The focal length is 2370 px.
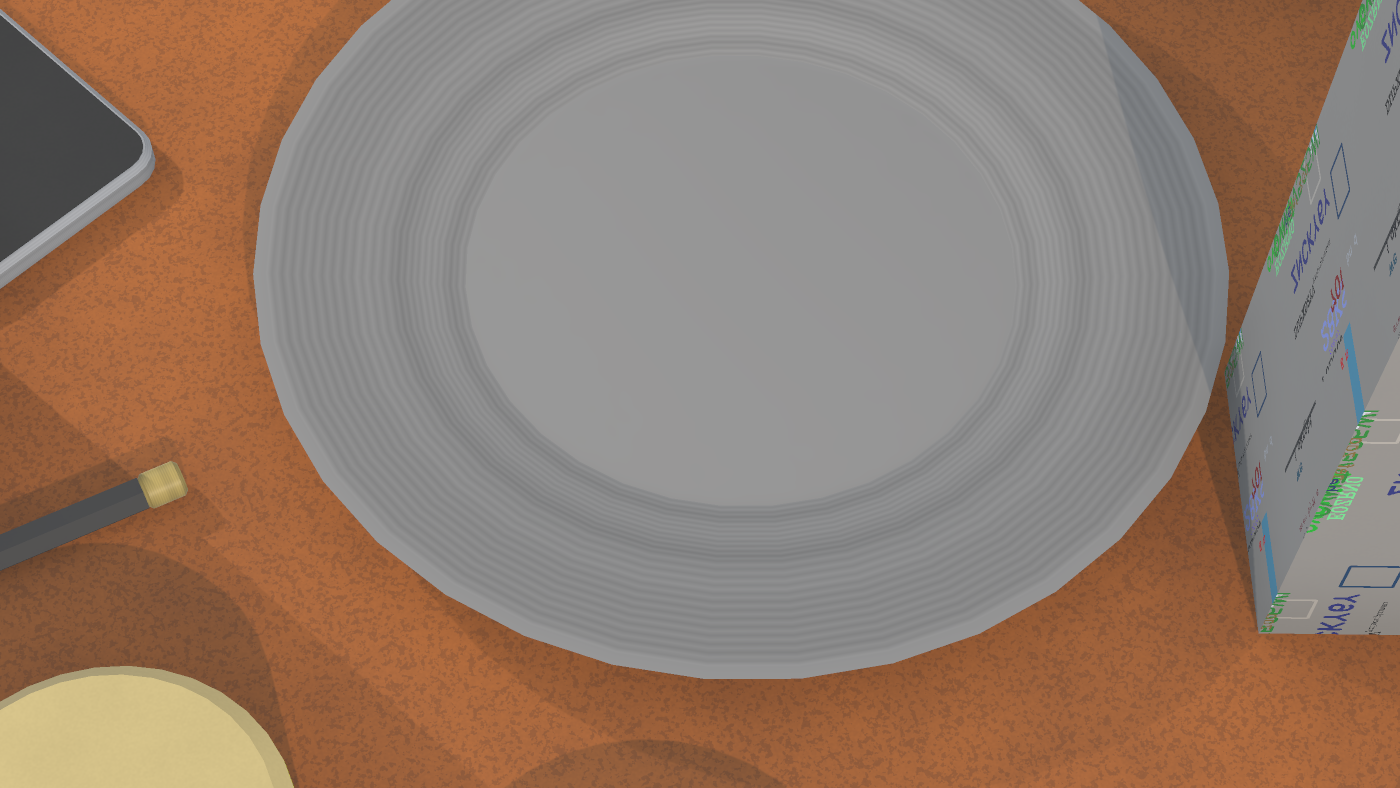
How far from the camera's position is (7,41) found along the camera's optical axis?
0.648 metres

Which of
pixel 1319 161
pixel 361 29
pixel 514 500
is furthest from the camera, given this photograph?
pixel 361 29

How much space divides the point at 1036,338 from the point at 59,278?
253 millimetres

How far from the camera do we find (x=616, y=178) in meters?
0.631

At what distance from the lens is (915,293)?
0.613 metres

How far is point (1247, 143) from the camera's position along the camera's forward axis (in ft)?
2.117

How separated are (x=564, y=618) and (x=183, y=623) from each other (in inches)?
3.65

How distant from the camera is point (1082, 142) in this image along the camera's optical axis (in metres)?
0.630

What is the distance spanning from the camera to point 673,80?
0.649 meters

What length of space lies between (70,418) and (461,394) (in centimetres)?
9.8

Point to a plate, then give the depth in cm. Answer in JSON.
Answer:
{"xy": [742, 314], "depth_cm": 60.8}

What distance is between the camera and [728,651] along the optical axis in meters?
0.545

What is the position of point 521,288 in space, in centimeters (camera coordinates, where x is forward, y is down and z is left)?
(61.2, -2.7, 4.6)

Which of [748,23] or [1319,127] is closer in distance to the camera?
[1319,127]

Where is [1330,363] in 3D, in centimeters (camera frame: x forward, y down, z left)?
(50.6, -0.7, -13.4)

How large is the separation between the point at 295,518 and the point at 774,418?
0.120 meters

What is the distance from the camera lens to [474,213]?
0.624 m

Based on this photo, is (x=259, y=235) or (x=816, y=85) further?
(x=816, y=85)
